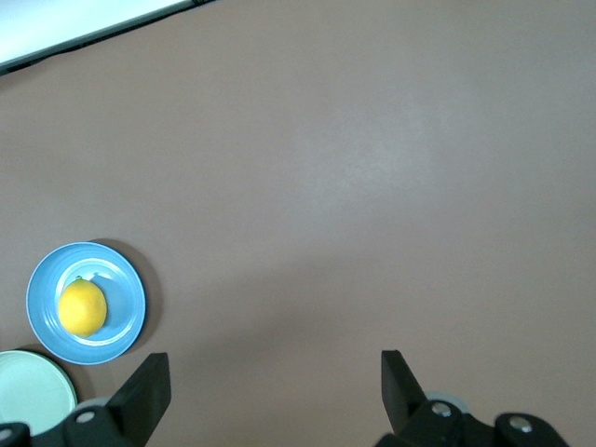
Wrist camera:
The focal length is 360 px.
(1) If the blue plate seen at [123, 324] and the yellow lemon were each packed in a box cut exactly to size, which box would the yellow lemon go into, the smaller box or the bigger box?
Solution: the smaller box
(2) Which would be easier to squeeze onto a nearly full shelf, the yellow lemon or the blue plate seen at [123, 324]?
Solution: the yellow lemon
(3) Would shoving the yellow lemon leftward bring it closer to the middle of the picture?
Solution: no
